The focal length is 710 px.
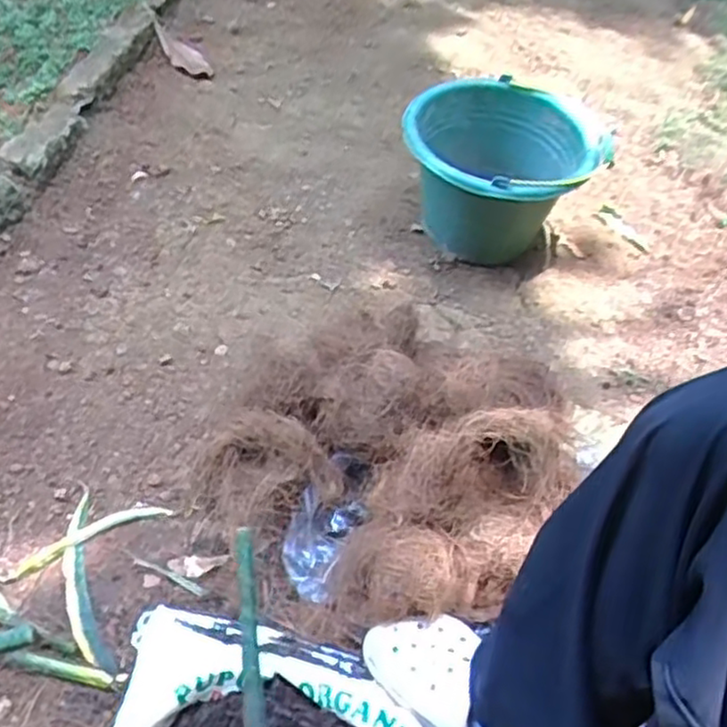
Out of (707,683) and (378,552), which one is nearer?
(707,683)

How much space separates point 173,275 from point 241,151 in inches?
12.79

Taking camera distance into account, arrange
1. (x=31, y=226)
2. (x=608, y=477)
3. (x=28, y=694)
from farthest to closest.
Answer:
(x=31, y=226)
(x=28, y=694)
(x=608, y=477)

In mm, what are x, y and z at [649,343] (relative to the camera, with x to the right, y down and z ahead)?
(438, -31, 1084)

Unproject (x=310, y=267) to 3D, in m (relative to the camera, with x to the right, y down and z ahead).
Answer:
(-0.084, -0.152, 1.122)

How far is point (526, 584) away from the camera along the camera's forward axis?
533 mm

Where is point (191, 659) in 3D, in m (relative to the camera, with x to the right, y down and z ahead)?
(-0.167, 0.289, 0.692)

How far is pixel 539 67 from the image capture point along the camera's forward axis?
65.41 inches

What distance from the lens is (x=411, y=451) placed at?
73.5cm

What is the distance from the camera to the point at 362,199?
1.243 metres

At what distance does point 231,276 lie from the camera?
3.562 feet

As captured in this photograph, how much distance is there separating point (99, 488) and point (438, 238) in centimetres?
64.1

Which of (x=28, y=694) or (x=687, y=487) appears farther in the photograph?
(x=28, y=694)

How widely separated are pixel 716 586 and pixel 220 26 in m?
1.459

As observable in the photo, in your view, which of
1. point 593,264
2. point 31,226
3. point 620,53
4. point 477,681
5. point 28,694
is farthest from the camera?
point 620,53

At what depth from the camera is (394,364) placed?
772mm

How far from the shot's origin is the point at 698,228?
1269 millimetres

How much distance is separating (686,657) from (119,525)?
2.005ft

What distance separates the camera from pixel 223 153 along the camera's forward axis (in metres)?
1.258

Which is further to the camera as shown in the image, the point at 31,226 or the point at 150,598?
the point at 31,226

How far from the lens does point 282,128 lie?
1352mm

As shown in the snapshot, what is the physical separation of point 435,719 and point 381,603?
0.361 ft

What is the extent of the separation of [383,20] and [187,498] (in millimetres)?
1230
